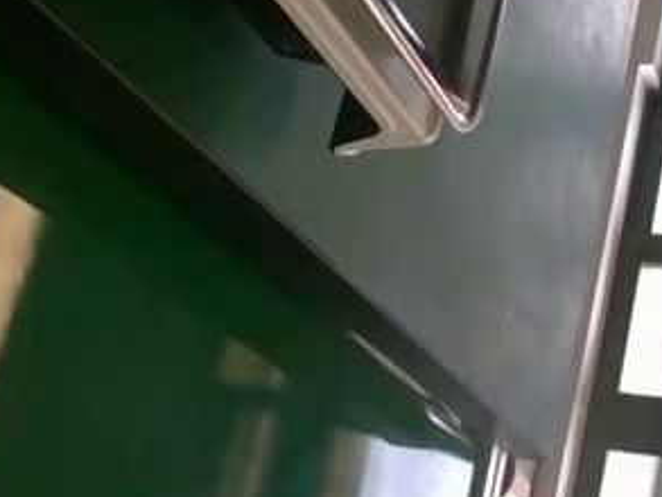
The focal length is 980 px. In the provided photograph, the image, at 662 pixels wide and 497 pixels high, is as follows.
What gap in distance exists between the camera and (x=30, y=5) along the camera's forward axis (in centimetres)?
30.0

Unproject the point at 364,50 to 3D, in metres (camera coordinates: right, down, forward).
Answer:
(0.011, -0.059, 0.305)

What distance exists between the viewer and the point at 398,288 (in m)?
0.475

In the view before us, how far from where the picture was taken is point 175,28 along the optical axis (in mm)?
341

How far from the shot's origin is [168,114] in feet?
1.121

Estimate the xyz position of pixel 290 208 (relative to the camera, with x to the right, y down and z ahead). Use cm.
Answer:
(-1.5, -1.5, 39.9)

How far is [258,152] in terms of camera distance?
1.249ft

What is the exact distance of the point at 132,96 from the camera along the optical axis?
33.2 centimetres

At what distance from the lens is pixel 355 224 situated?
441mm

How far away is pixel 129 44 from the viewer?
32.6 cm

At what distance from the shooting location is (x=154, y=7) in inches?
13.11
